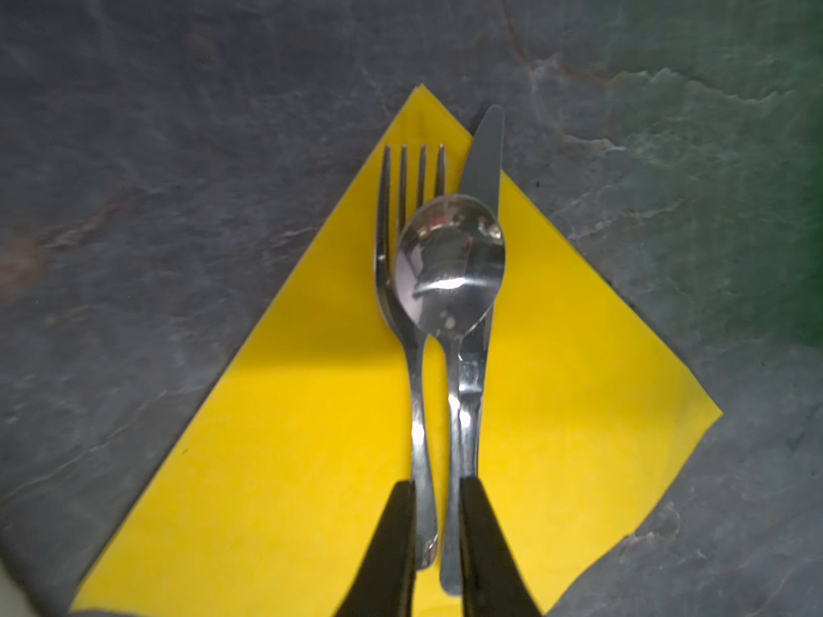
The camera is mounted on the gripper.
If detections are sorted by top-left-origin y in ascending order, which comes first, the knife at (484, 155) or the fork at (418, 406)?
The knife.

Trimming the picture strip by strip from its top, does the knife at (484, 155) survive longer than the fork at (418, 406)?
No.

